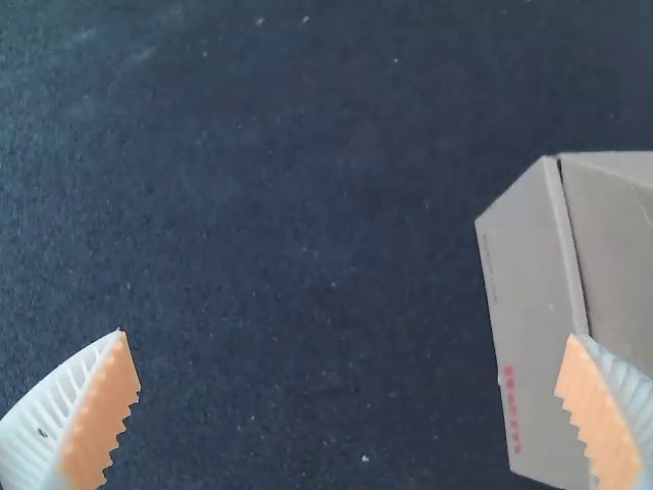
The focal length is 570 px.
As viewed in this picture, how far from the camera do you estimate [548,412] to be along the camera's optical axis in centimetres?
21.3

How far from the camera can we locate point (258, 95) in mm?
285

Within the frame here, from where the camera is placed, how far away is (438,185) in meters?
0.29

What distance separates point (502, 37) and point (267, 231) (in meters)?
0.18

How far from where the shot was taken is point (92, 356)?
111 mm

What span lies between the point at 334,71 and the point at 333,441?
191 millimetres

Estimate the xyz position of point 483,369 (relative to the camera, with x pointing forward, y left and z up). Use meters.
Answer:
(0.271, -0.066, -0.057)

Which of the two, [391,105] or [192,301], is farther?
[391,105]

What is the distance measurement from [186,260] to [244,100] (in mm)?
89

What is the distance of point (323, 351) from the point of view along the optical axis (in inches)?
10.42

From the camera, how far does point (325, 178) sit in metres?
0.28

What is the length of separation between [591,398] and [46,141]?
290 millimetres

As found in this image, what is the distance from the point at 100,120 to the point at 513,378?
252mm

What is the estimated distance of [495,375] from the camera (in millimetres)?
272

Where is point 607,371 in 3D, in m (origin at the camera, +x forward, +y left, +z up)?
(0.107, -0.054, -0.025)

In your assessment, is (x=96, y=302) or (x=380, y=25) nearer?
(x=96, y=302)

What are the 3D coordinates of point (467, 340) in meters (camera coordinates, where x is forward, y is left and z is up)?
(0.273, -0.058, -0.042)

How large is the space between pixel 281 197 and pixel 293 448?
0.12 meters

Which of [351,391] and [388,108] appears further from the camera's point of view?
[388,108]

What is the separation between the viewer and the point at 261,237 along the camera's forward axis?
0.27 metres

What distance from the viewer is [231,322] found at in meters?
0.26
